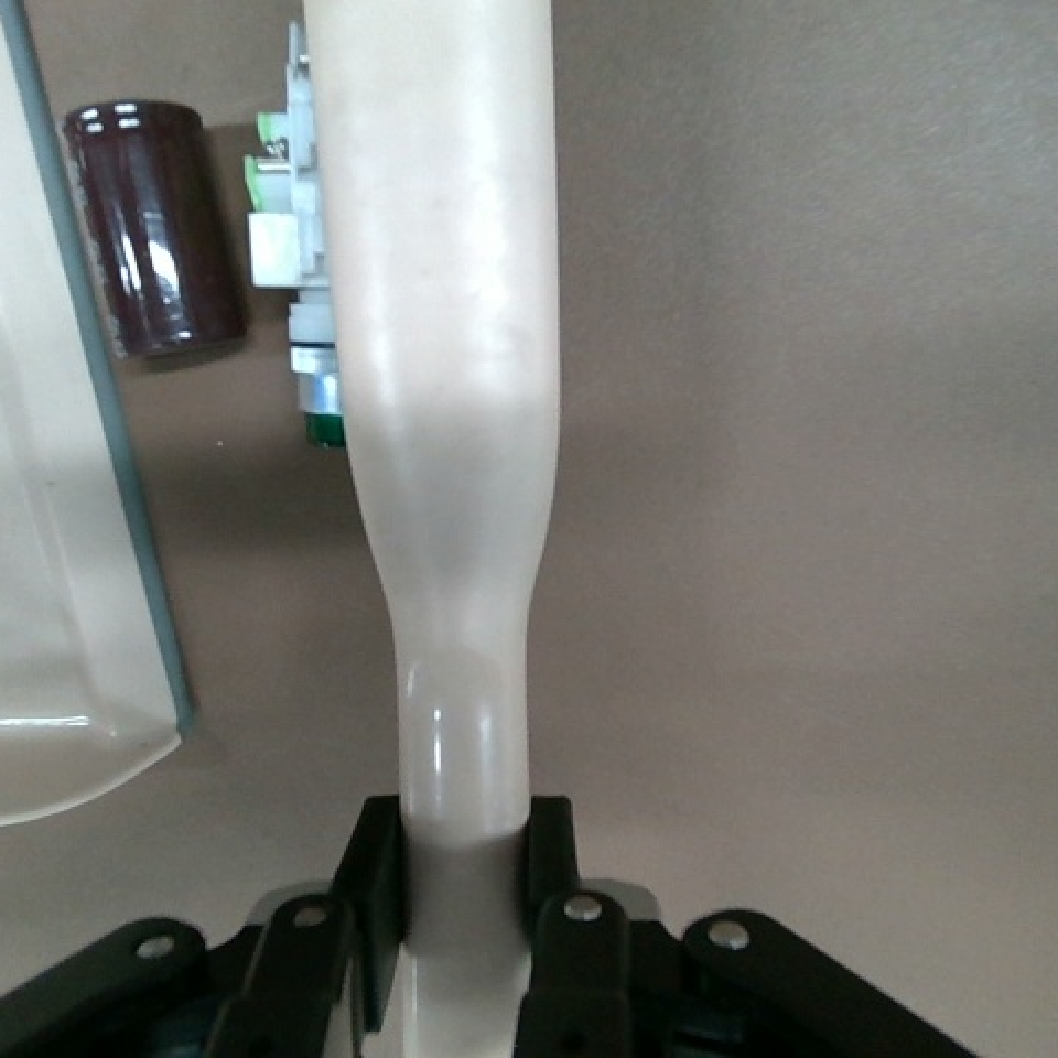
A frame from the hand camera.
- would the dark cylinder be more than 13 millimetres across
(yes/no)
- yes
